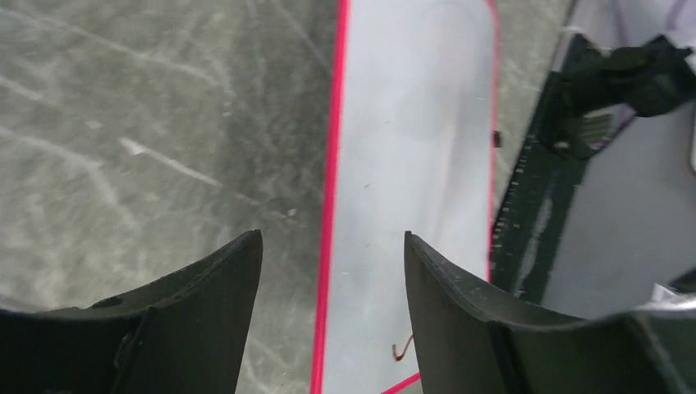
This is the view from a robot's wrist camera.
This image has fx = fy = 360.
Length of the straight line joining the surface at [565, 137] and the surface at [335, 223]? (in cm) Roughly is fine.
46 centimetres.
What is the direct line distance between the surface at [515, 309] and the surface at [19, 45]? (in cm) Roughly is fine.
42 centimetres.
How much depth separates the surface at [461, 293] from the surface at [19, 45]? (in cm) Roughly is fine.
22 centimetres.
Compare the surface at [568, 71] with the surface at [515, 309]: which one is closer to the camera?
The surface at [515, 309].
From this vantage point, how far off is the surface at [99, 234]? (in cm) Roughly is fine.
32 centimetres.
the depth at the surface at [565, 137]? (in cm) Roughly is fine.
52 centimetres.
